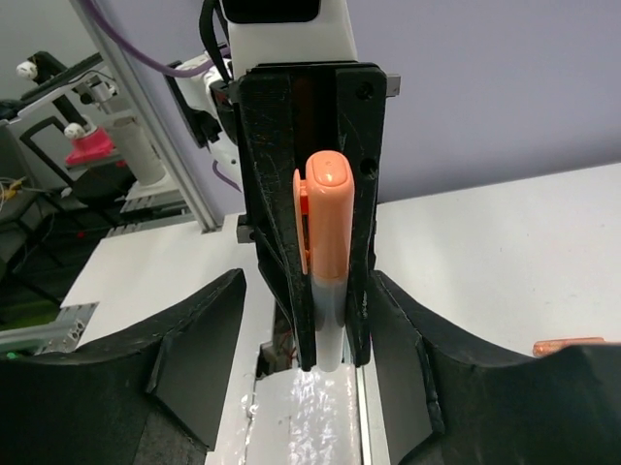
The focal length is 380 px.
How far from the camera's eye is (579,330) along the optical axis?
1.645 feet

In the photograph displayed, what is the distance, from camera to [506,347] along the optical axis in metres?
0.509

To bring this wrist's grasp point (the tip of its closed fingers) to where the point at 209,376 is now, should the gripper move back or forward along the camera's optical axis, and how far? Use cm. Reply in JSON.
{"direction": "back", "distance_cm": 4.3}

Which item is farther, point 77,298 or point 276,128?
point 77,298

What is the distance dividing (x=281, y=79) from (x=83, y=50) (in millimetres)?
2154

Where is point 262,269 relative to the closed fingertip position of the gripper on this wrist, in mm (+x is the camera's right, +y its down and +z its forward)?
(-24, 2, 51)

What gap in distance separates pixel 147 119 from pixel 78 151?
77.0 centimetres

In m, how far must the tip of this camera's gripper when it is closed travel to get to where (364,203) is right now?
0.045

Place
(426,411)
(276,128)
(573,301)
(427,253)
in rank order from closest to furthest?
(426,411)
(276,128)
(573,301)
(427,253)

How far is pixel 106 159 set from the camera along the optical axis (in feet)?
4.156

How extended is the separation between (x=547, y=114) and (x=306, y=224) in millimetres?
756

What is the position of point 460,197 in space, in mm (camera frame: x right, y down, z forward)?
(279, -65, 752)

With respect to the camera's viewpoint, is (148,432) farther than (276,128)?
No

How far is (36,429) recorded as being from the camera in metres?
0.047

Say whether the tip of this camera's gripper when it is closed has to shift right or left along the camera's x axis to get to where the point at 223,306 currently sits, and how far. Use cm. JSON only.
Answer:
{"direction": "left", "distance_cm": 2.4}

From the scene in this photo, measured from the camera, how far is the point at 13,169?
2.157m

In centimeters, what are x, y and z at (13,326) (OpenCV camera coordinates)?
(-156.9, 49.9, 193.1)

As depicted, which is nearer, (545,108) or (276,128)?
(276,128)

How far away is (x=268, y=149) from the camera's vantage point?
161 mm

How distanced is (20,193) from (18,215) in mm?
182

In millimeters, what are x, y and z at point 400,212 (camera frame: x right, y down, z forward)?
(161, -34, 758)

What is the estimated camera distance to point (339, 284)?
0.144m

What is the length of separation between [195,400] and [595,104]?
861 mm

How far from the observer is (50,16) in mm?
1725

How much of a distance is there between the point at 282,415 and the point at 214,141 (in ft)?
1.258

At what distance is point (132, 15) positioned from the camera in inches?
23.26

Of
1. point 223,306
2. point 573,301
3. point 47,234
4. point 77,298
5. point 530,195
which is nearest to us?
point 223,306
